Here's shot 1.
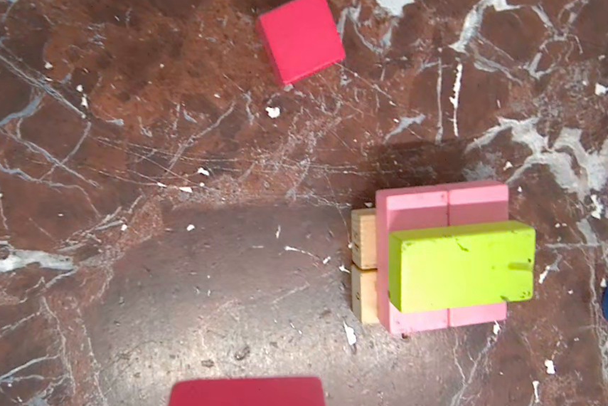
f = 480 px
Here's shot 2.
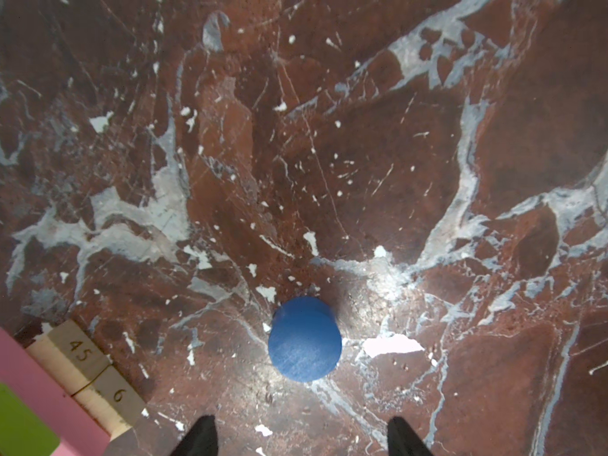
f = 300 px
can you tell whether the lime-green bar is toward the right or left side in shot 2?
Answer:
left
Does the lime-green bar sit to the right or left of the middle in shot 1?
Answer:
right
